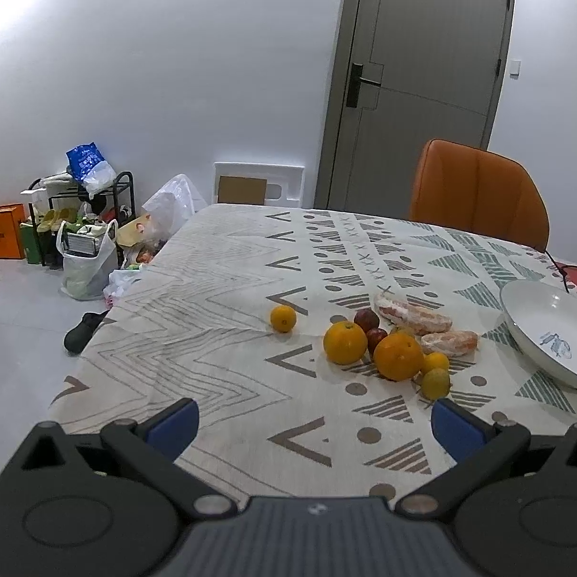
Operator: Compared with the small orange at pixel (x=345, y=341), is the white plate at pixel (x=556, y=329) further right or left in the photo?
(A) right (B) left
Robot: (A) right
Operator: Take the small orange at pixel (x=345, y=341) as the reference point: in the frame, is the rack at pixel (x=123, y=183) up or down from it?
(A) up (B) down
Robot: (A) up
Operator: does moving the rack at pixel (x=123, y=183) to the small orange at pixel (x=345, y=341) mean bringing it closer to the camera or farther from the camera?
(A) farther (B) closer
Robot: (B) closer
